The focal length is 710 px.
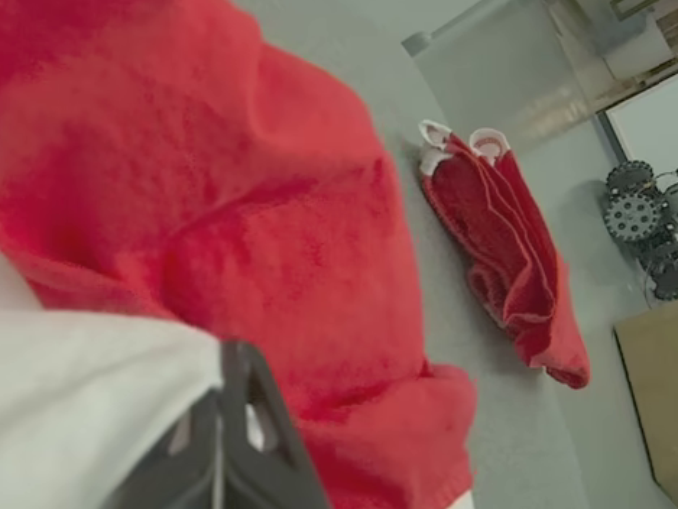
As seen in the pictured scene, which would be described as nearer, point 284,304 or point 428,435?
point 284,304

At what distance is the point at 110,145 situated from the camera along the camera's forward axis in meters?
0.118

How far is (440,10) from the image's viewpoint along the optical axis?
116.4 centimetres

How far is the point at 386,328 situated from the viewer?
0.506 ft

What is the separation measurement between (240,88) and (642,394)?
8.037 ft

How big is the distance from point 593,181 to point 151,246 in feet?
11.740

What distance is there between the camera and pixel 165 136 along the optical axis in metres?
0.120

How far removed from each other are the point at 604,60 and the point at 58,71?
4789 mm

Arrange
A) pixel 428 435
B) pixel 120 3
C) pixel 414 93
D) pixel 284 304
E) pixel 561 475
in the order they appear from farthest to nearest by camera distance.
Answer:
pixel 414 93, pixel 561 475, pixel 428 435, pixel 284 304, pixel 120 3

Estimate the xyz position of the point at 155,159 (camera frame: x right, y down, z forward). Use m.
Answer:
(-0.031, -0.016, 0.120)

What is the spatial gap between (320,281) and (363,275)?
1.1 centimetres

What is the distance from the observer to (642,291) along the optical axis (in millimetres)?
3346

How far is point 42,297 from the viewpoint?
12.7 centimetres

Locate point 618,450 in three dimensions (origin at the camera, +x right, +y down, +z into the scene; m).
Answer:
(0.740, 0.532, 2.034)

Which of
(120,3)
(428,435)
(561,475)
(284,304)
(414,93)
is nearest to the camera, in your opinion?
(120,3)

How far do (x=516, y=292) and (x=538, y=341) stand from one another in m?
0.031

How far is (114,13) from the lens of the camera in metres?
0.117

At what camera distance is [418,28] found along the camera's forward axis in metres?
1.188

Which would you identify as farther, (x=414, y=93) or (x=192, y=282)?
(x=414, y=93)

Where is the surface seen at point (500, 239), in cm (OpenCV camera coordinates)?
(9.2, -0.8, 44.4)

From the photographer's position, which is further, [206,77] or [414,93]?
[414,93]

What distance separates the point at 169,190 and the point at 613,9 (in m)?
4.832

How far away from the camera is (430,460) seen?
159 millimetres
